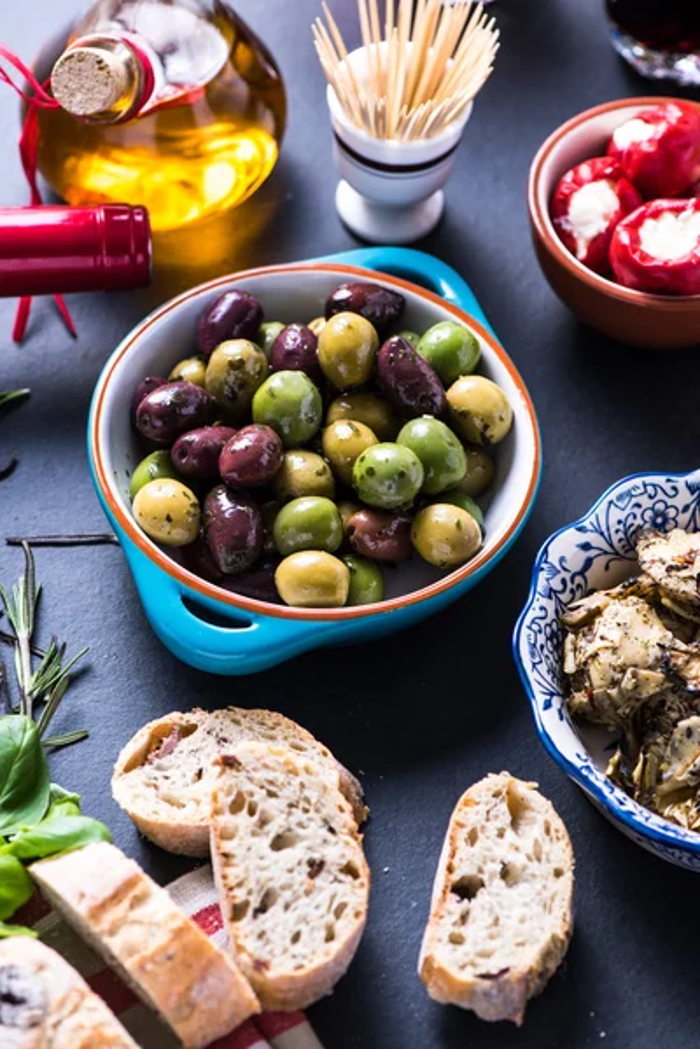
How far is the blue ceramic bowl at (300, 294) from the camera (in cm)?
48.5
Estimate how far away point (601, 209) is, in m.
0.53
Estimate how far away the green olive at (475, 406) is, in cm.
48.8
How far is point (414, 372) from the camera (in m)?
0.48
